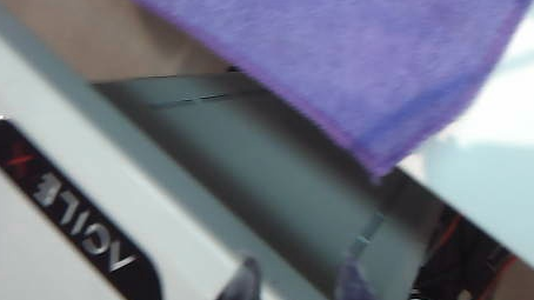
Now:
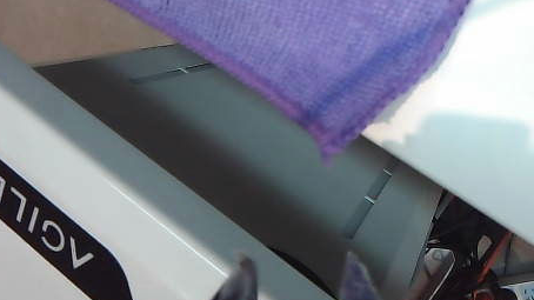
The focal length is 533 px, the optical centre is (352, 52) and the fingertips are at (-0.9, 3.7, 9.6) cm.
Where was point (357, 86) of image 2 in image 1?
[399, 121]
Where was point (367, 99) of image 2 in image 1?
[408, 133]
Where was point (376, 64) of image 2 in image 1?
[416, 105]
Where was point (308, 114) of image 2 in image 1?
[357, 142]
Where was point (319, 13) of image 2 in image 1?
[372, 60]
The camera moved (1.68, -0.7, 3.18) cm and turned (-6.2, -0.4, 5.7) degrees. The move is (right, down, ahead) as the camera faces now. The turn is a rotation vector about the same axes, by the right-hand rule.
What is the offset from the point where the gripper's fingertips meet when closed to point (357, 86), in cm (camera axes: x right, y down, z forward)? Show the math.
Same point in image 1: (399, 121)
Lens distortion: small
With the camera's turn undone = (399, 121) rotated by (6.2, 0.4, -5.7) degrees = (406, 58)
Disparity in x = 406 − 357 = 49 px
Pixels from centre = 406 − 352 = 54 px
Depth = (focal length × move right − pixels from centre × move ahead) / disparity = (533 × 1.68 − 54 × 3.18) / 49 = (895.44 − 171.72) / 49 = 723.72 / 49 = 14.8 cm
Right of the camera = (x − centre x) × depth / focal length = (357 − 352) × 14.8 / 533 = 0.1 cm
Down from the camera = (y − centre y) × depth / focal length = (86 − 52) × 14.8 / 533 = 0.9 cm
From the fingertips = (right, down, depth) − fingertips = (0.1, 0.9, 14.8) − (-0.9, 3.7, 9.6) = (1.0, -2.8, 5.2) cm
Between the fingers? no
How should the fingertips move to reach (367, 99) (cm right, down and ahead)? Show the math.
Same point in image 1: (408, 133)
Lens distortion: small
With the camera's turn undone = (408, 133) rotated by (6.2, 0.4, -5.7) degrees = (416, 69)
Disparity in x = 416 − 367 = 49 px
Pixels from centre = 416 − 352 = 64 px
Depth = (focal length × move right − pixels from centre × move ahead) / disparity = (533 × 1.68 − 64 × 3.18) / 49 = (895.44 − 203.52) / 49 = 691.92 / 49 = 14.1 cm
Right of the camera = (x − centre x) × depth / focal length = (367 − 352) × 14.1 / 533 = 0.4 cm
Down from the camera = (y − centre y) × depth / focal length = (99 − 52) × 14.1 / 533 = 1.2 cm
From the fingertips = (right, down, depth) − fingertips = (0.4, 1.2, 14.1) − (-0.9, 3.7, 9.6) = (1.3, -2.5, 4.5) cm
Between the fingers? no
